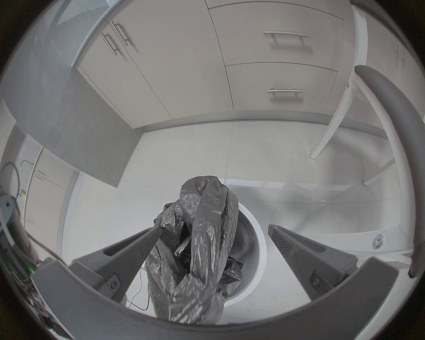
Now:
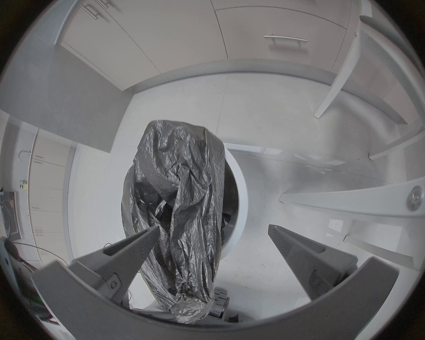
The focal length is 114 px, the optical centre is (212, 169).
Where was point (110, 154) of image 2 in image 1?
[117, 189]
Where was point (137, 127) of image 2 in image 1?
[147, 167]
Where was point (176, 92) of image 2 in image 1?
[186, 137]
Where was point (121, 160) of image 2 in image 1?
[130, 197]
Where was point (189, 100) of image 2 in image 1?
[198, 146]
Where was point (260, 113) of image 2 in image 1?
[264, 160]
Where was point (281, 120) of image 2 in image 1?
[282, 165]
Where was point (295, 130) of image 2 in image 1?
[295, 172]
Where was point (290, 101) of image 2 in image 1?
[289, 146]
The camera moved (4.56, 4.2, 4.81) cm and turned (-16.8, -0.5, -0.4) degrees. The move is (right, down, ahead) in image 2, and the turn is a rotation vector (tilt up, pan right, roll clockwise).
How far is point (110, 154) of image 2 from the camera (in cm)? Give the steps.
Same point in image 1: (117, 189)
Lens distortion: too large to triangulate
Estimated depth ≈ 63.9 cm
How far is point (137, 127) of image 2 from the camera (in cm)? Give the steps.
Same point in image 1: (147, 167)
Lens distortion: too large to triangulate
Estimated depth ≈ 59.9 cm
